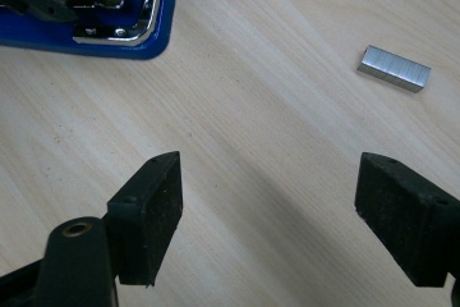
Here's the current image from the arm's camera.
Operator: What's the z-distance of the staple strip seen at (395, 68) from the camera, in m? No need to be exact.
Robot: Its depth is about 0.15 m.
